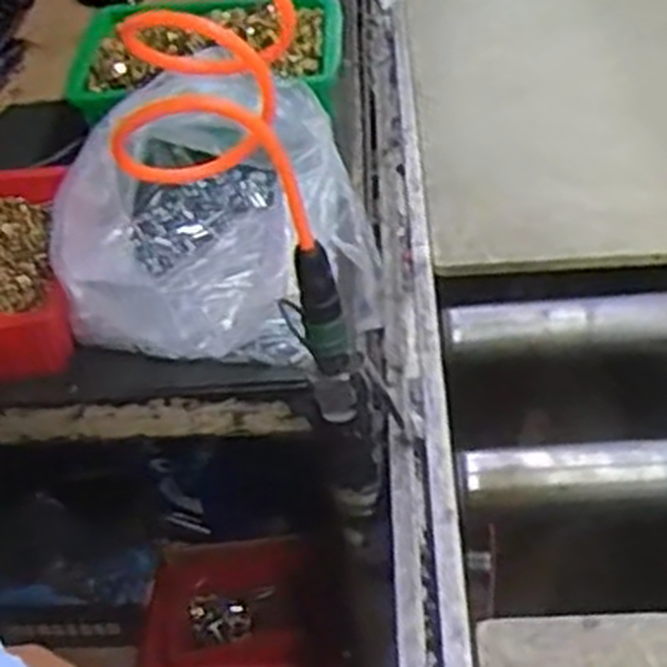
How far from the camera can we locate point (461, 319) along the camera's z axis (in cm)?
78.2

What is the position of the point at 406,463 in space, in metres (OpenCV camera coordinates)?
(0.048, 0.085, 0.661)

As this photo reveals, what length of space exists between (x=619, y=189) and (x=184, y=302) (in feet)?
1.26

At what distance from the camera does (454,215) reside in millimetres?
839

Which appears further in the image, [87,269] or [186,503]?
[186,503]

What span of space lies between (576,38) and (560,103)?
0.499 feet

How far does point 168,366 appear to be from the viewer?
722 millimetres

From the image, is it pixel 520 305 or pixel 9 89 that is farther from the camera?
pixel 9 89

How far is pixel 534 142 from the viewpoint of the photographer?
0.89 meters

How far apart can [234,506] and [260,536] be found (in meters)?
0.05

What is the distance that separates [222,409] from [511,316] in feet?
0.79

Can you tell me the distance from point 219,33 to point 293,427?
28.1cm

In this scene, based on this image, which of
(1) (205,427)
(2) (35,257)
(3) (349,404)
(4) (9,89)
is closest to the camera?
(3) (349,404)

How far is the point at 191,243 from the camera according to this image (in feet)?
2.57

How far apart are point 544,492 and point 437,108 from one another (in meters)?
0.46

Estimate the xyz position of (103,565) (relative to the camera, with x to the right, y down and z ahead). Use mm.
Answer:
(-233, 234, 1019)

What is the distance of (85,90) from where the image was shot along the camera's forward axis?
891 mm

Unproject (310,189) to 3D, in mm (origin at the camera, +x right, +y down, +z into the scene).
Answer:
(-17, -106, 736)

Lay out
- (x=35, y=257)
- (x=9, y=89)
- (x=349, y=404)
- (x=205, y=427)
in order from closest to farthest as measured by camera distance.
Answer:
(x=349, y=404) < (x=205, y=427) < (x=35, y=257) < (x=9, y=89)

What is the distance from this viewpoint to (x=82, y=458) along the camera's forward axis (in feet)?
3.44

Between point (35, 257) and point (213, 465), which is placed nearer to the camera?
point (35, 257)

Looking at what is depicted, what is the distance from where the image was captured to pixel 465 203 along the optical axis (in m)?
0.85

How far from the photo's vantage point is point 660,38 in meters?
1.03
